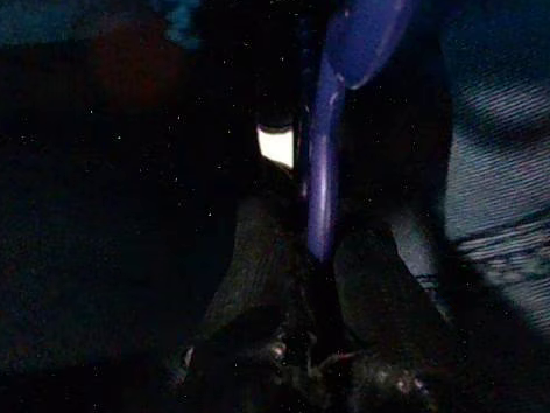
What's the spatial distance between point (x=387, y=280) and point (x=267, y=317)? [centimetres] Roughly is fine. I get 2 cm.
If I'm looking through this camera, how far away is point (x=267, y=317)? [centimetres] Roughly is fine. It's 6 cm away.
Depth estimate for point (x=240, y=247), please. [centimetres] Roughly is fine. I'd estimate 8 cm.
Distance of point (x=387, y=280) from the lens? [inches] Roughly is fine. Its depth is about 3 in.
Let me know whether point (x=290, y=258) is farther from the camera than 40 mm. yep
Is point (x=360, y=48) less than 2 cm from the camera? nope
